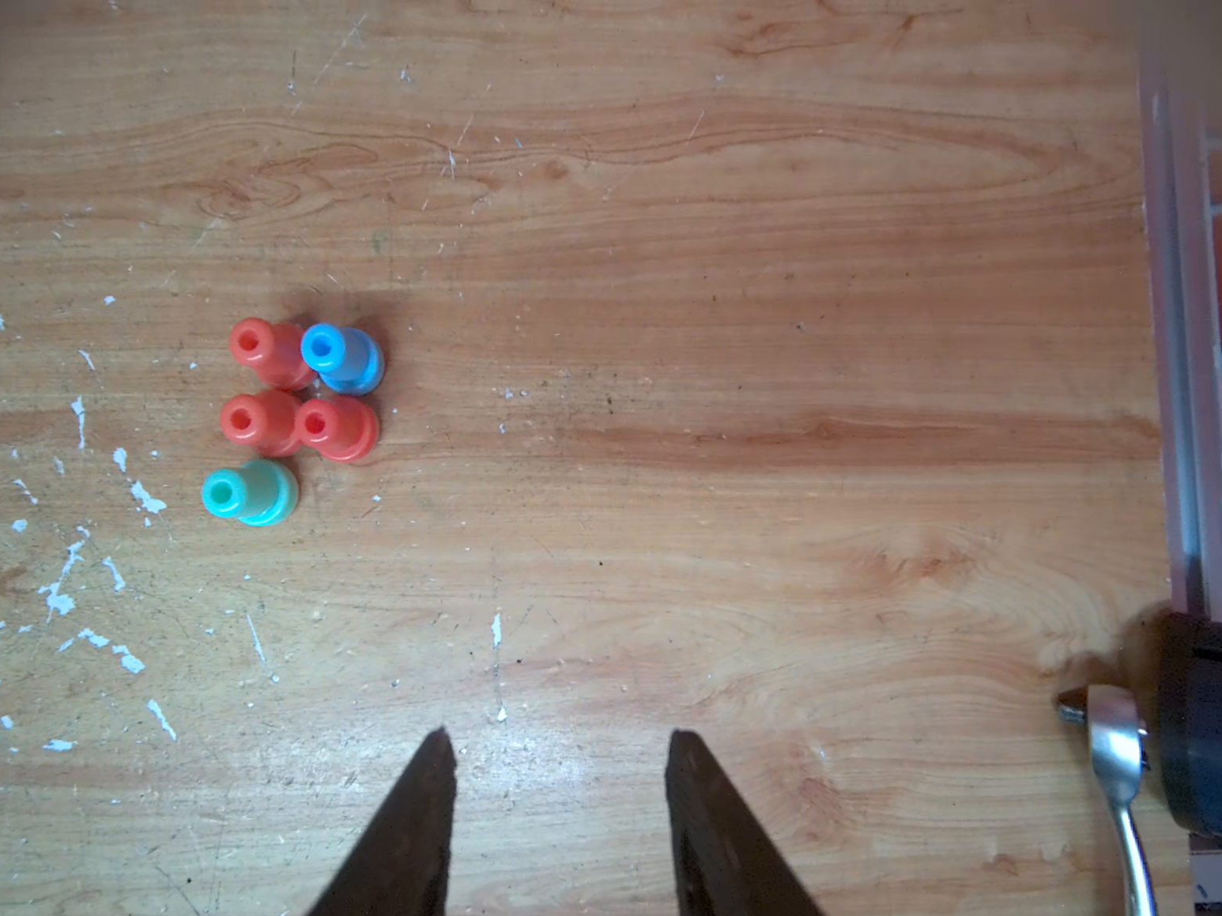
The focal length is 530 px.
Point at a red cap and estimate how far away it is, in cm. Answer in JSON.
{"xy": [265, 344], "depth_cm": 20.0}
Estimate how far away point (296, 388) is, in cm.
22.9
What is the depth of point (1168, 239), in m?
0.238
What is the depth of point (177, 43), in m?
0.241
